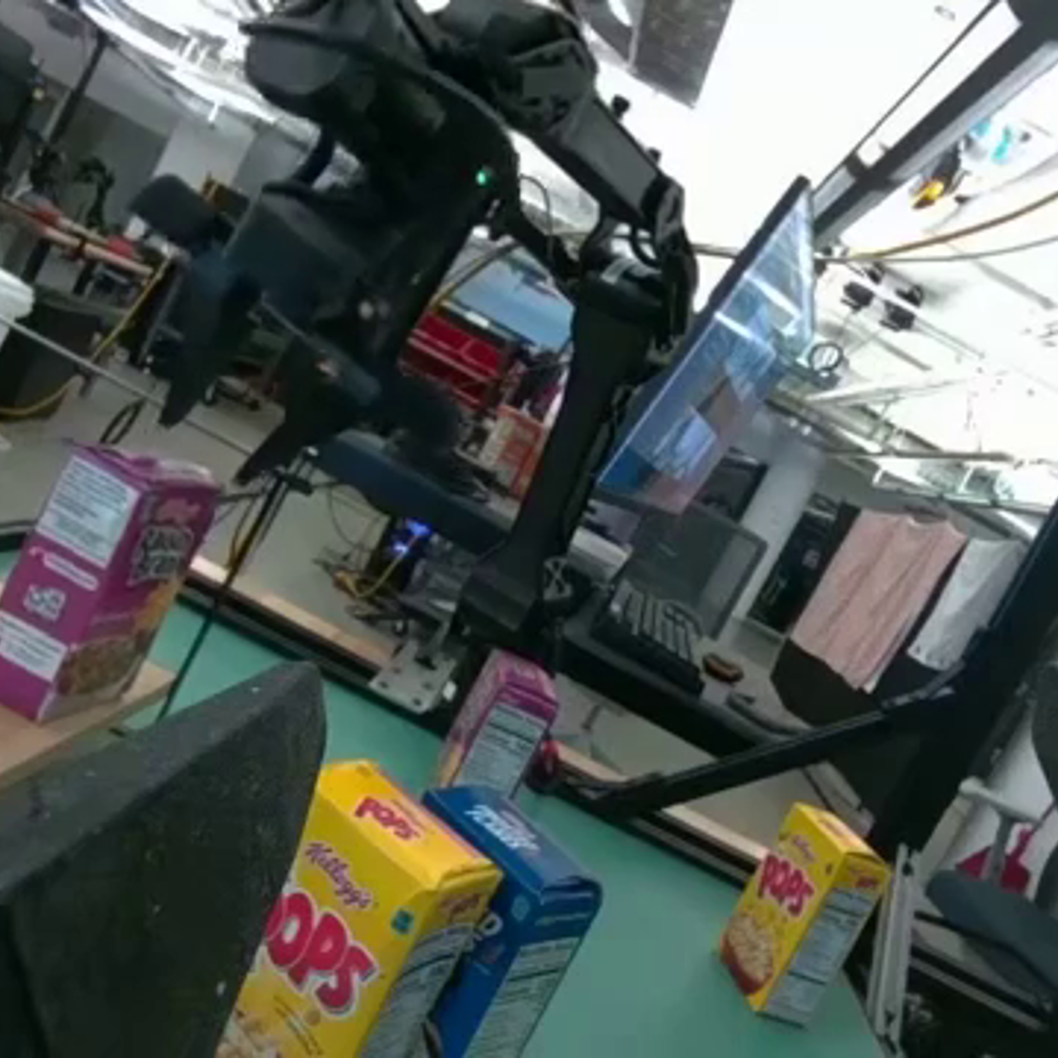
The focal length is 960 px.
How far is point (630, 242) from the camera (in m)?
0.64
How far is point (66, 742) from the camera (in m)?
0.42
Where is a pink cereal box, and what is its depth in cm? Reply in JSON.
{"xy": [509, 709], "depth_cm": 59.8}
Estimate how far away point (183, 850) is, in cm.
7.7
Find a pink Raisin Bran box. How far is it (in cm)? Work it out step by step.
Position in the image: (92, 589)
Edges: (32, 719), (152, 460)
Size in pixels = √((152 - 32)² + (719 - 460)²) = 285 px
True size ≈ 12.7 cm
Distance = focal length · true size / size in pixels = 960 · 12.7 / 285 = 42.8 cm
